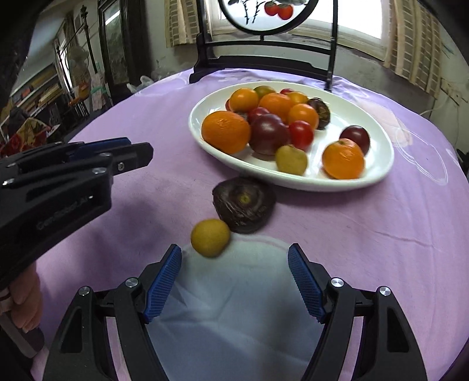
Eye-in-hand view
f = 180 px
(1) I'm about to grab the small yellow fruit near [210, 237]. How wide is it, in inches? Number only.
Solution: 1.1
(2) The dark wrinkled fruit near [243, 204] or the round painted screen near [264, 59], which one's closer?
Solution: dark wrinkled fruit
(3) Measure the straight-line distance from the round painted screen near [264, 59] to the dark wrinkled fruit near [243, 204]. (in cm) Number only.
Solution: 42.2
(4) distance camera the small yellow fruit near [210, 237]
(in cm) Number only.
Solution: 11.4
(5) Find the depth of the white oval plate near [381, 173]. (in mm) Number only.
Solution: 117
